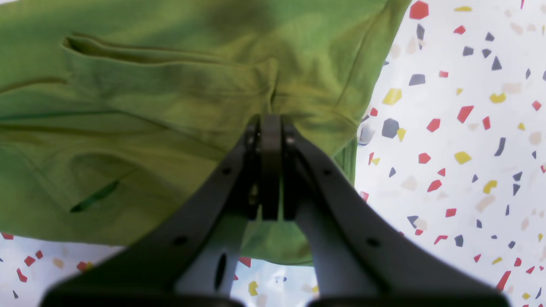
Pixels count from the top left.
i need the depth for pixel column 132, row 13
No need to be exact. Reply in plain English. Pixel column 132, row 13 sits 15 centimetres from the camera.
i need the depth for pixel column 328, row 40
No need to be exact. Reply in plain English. Pixel column 328, row 40 sits 15 centimetres from the camera.
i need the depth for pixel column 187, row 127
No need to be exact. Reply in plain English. Pixel column 187, row 127 sits 15 centimetres from the camera.
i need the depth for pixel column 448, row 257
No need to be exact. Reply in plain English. Pixel column 448, row 257 sits 19 centimetres from the camera.
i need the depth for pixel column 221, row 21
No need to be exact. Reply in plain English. Pixel column 221, row 21 sits 15 centimetres from the camera.
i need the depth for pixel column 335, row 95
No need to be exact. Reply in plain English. Pixel column 335, row 95 sits 15 centimetres from the camera.
